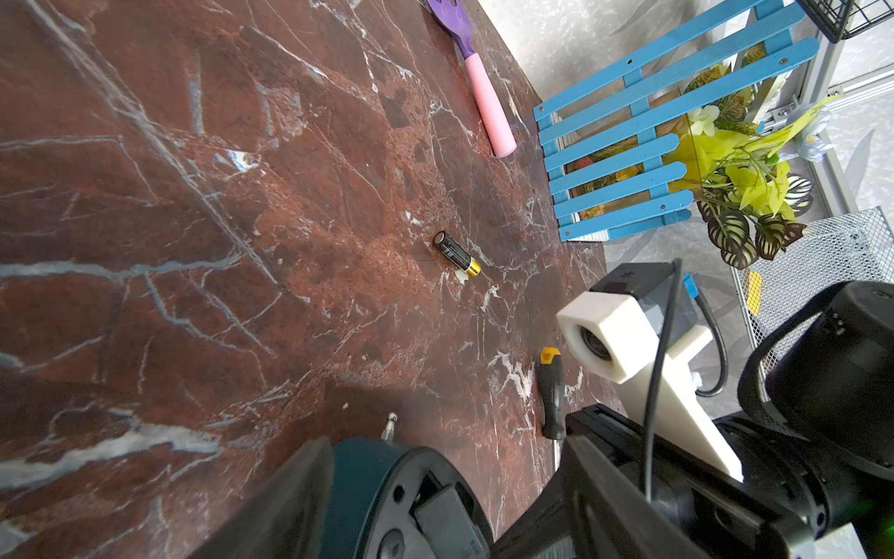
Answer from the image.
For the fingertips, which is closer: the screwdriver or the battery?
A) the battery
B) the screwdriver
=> A)
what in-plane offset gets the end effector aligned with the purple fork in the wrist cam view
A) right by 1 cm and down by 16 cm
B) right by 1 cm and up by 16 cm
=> B)
